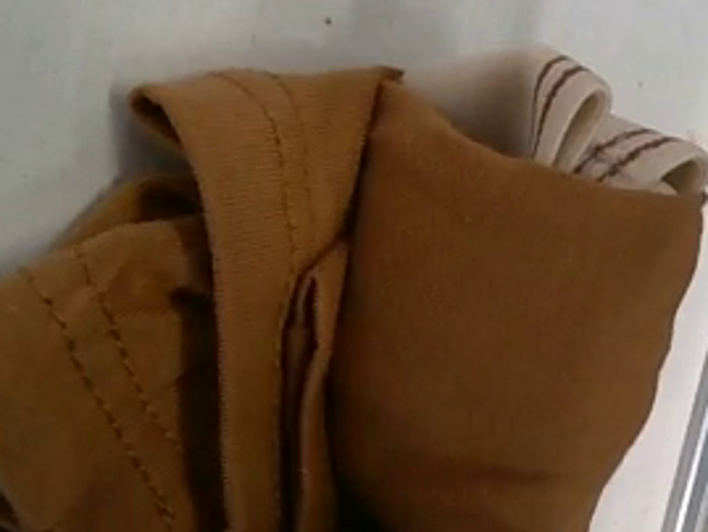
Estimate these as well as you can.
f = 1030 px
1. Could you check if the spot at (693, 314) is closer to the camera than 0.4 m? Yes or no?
yes
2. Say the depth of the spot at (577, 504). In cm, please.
Estimated at 12.5 cm.
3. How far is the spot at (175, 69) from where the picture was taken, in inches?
It's 4.6 in away.
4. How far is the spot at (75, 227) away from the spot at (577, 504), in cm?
About 6.7 cm.
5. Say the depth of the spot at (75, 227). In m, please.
Roughly 0.109 m from the viewpoint.
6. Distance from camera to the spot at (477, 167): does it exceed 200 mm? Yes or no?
no
